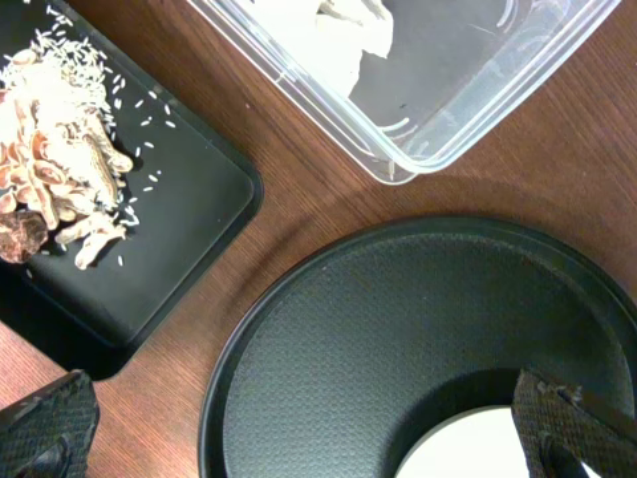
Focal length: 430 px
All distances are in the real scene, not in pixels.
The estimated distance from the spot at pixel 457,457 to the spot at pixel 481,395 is 0.055 meters.
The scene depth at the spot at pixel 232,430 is 0.337 meters.
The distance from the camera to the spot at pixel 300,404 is 0.337 meters.
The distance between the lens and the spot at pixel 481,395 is 0.344 meters.
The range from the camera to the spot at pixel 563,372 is 0.345 meters.
